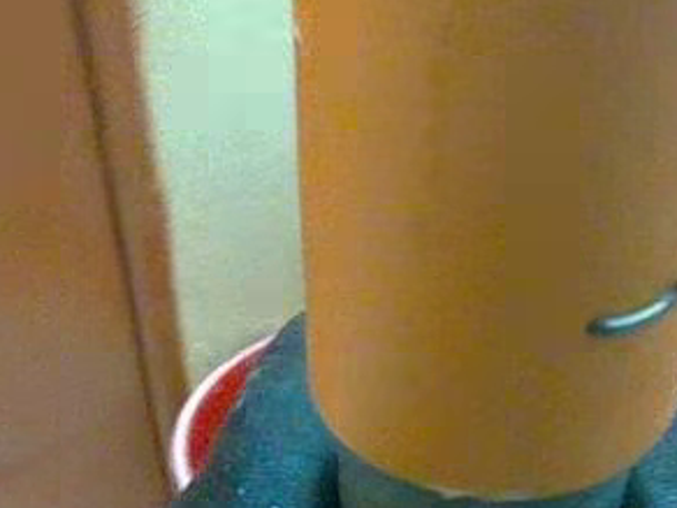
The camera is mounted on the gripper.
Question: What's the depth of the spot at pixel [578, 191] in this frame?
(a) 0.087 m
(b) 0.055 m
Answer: b

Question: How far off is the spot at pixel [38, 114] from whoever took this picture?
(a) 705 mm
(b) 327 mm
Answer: a

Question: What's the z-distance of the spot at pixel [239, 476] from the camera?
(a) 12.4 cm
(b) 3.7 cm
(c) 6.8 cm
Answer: c

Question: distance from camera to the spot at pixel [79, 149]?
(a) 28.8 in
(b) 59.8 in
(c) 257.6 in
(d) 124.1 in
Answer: a

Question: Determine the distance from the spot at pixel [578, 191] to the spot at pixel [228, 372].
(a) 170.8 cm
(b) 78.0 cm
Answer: b

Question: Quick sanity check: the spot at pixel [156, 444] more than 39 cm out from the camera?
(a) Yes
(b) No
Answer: a

